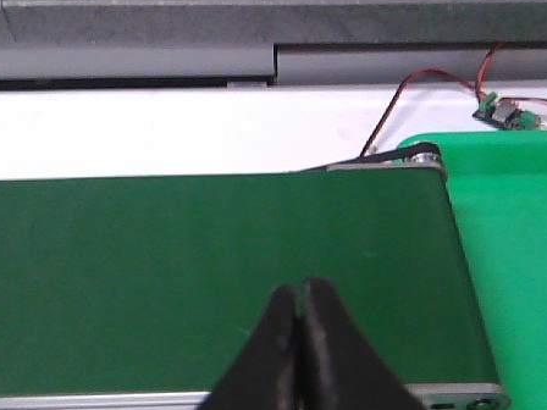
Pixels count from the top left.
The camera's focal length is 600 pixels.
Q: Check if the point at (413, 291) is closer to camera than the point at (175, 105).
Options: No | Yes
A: Yes
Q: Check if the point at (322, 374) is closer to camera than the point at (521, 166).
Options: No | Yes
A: Yes
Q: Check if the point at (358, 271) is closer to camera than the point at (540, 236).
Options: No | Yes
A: Yes
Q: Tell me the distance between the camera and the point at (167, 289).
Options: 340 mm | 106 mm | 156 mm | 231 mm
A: 340 mm
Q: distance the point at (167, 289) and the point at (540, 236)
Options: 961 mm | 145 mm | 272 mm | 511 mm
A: 272 mm
